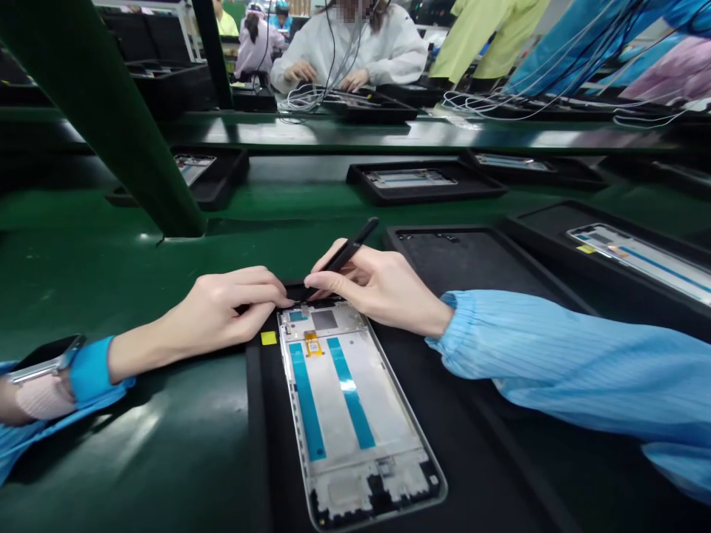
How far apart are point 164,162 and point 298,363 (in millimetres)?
258

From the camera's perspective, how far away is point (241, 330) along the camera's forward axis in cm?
14.5

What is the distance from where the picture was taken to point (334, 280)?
0.171 metres

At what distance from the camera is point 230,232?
0.265 metres

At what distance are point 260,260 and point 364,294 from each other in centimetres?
14.4

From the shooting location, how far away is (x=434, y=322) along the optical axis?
17.1cm

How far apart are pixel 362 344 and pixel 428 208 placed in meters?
0.301

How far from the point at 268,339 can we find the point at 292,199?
29.5 centimetres

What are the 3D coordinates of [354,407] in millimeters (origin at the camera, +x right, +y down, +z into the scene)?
(-2, 123, 158)

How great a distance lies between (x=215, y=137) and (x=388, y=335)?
1.012 m

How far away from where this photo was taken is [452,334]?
169mm

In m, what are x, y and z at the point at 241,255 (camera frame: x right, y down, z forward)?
(-0.132, -0.017, 0.247)

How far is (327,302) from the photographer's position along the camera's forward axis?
0.691 feet

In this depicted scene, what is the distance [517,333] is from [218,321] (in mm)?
184

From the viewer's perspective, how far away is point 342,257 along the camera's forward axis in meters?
0.169

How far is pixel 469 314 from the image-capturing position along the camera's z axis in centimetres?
17.5

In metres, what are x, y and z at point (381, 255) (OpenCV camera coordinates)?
(0.017, -0.011, 0.169)

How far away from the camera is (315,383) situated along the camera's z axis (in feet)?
0.531
